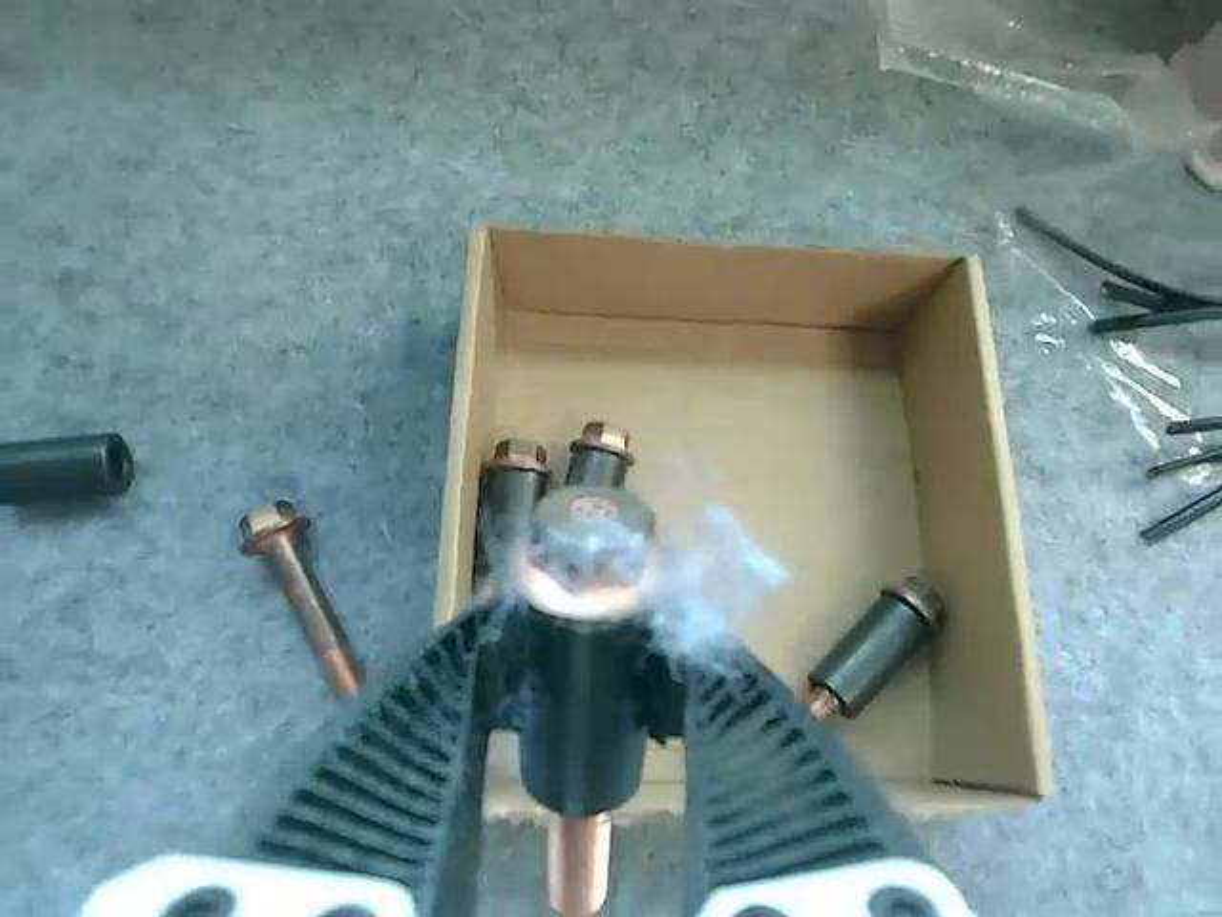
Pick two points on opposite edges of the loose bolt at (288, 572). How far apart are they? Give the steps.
Real size ≈ 5.3 cm
Opposite edges: (265, 507), (327, 680)
Size in pixels = √((327 - 265)² + (680 - 507)²) = 184 px
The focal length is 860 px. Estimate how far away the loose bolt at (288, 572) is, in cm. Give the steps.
Distance from the camera = focal length · real size / size in pixels = 860 · 5.3 / 184 = 24.8 cm
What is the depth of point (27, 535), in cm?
25.2
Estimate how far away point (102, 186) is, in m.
0.29
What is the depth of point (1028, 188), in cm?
33.5
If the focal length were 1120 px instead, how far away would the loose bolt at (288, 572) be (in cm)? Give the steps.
Distance from the camera = focal length · real size / size in pixels = 1120 · 5.3 / 184 = 32.3 cm
